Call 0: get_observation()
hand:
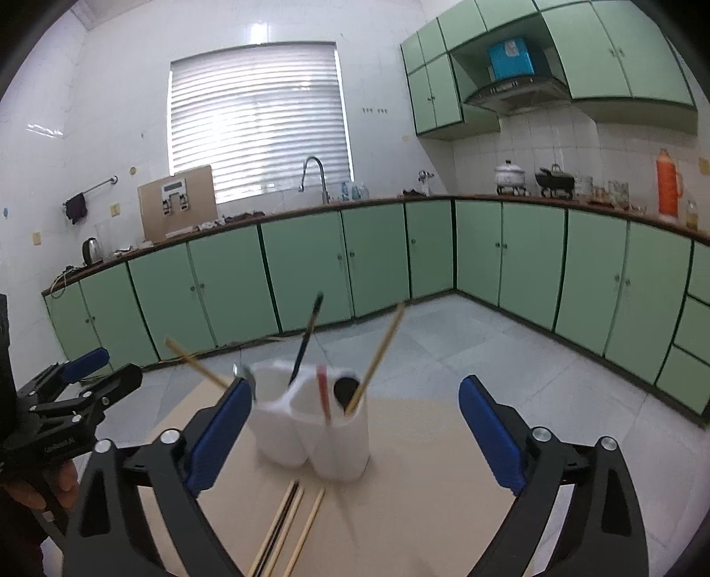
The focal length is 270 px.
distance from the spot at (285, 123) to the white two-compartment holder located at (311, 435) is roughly 2.20 m
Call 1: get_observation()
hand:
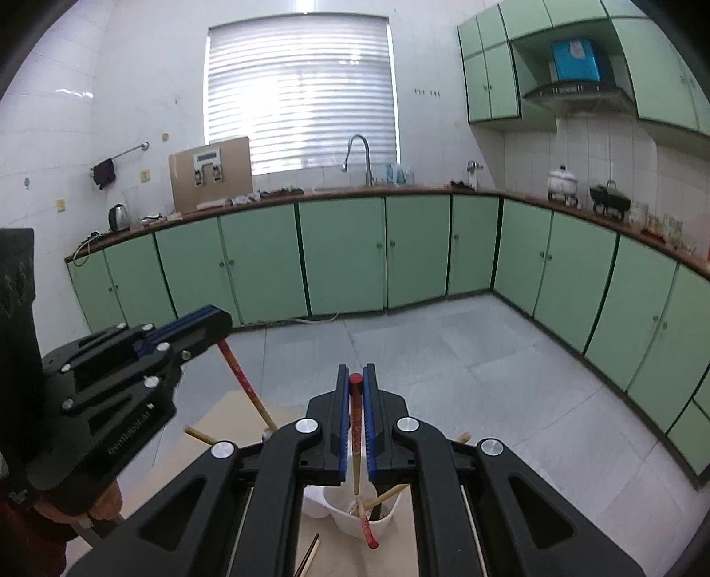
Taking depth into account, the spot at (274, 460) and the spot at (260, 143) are 2.05 m apart.
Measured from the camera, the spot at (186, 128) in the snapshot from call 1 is 1.39 m away.
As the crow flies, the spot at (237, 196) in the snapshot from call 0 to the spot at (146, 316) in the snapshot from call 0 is 1.08 m.
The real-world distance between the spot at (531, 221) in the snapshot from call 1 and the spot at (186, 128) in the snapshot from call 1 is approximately 2.44 m.
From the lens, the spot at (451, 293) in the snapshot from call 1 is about 1.85 m away.
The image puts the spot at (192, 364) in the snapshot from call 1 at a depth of 1.34 m.
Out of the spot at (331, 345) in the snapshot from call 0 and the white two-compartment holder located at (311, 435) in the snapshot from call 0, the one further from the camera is the spot at (331, 345) in the snapshot from call 0.
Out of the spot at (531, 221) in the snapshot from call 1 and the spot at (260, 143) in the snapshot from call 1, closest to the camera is the spot at (531, 221) in the snapshot from call 1.
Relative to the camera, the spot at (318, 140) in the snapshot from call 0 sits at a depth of 1.88 m.
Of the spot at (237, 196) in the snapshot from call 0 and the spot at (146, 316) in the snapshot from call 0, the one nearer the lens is the spot at (146, 316) in the snapshot from call 0.
